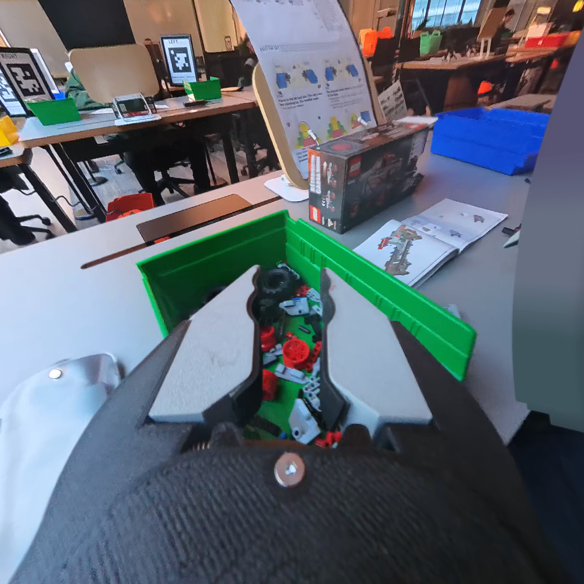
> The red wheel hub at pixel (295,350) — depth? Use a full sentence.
From the lens, the red wheel hub at pixel (295,350) is about 29.3 centimetres away.
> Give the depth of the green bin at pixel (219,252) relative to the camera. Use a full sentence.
In camera coordinates, the green bin at pixel (219,252) has a depth of 34.7 centimetres.
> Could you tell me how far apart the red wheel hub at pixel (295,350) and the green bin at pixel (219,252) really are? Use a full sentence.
The direct distance between the red wheel hub at pixel (295,350) and the green bin at pixel (219,252) works out to 16.8 centimetres.
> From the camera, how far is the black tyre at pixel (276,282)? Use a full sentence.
The camera sees the black tyre at pixel (276,282) at a depth of 39.0 centimetres.
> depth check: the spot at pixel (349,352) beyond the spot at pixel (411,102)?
no
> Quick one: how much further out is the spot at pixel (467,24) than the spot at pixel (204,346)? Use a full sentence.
The difference in camera distance, the spot at pixel (467,24) minus the spot at pixel (204,346), is 438.4 centimetres.
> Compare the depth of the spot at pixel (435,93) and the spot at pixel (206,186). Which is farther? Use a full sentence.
Between the spot at pixel (435,93) and the spot at pixel (206,186), the one lying at greater depth is the spot at pixel (435,93).
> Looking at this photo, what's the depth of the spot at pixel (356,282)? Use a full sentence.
The distance from the camera to the spot at pixel (356,282) comes out to 29.5 centimetres.
